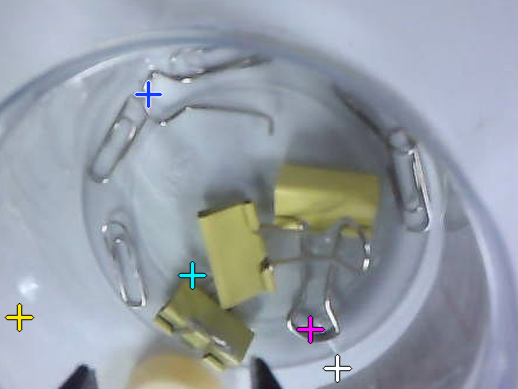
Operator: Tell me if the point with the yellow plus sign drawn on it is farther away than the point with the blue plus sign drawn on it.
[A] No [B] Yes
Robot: B
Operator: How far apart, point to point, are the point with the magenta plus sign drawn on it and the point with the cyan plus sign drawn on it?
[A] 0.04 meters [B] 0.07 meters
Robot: A
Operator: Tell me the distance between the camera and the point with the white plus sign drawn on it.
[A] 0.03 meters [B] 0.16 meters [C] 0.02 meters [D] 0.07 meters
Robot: B
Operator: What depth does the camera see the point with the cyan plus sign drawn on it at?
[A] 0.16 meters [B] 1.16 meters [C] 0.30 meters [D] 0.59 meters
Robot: A
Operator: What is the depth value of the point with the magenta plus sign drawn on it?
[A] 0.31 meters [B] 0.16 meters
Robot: B
